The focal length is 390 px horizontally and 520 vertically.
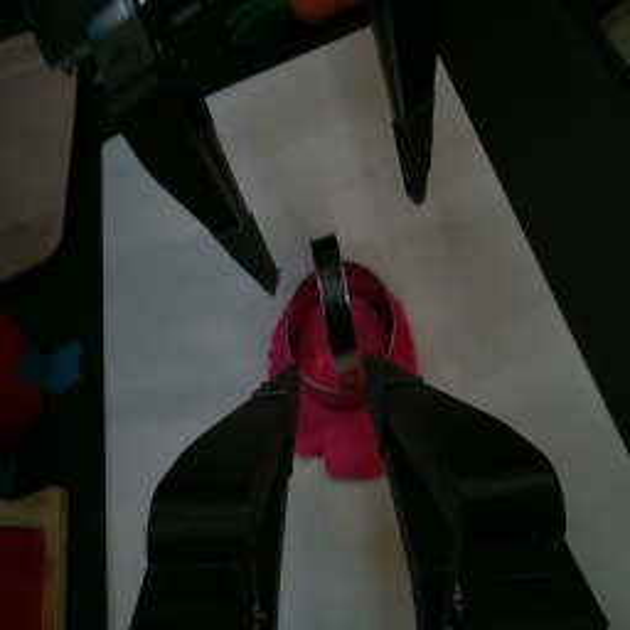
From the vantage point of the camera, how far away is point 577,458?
0.635 ft

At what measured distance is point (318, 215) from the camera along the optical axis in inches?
10.30

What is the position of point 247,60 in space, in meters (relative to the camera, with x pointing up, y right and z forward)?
(0.161, -0.057, 0.321)

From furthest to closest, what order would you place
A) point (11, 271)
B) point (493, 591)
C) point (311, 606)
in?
point (11, 271)
point (311, 606)
point (493, 591)

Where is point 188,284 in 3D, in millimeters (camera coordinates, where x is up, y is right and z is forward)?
(16, -86, 259)

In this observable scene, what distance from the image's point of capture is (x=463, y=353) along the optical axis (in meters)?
0.218

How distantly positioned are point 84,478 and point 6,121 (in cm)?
27.2

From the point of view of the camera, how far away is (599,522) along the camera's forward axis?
0.602 feet

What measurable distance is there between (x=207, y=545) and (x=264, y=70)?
30.6cm

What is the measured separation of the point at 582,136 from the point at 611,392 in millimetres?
131

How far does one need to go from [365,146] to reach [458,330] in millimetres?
120

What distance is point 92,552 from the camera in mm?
213

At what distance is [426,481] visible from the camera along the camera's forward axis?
0.090 metres

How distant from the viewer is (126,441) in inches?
9.08

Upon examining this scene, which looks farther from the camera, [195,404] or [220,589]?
[195,404]

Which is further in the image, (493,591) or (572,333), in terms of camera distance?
(572,333)

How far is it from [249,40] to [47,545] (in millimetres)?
291

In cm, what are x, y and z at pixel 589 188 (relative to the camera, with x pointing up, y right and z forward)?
(6.0, 17.2, 23.9)

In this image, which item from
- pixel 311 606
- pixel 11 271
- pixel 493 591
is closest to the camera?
pixel 493 591

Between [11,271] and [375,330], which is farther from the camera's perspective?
[11,271]

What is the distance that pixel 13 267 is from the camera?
0.286 meters

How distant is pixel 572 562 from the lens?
0.069 meters

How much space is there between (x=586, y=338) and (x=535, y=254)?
0.046m
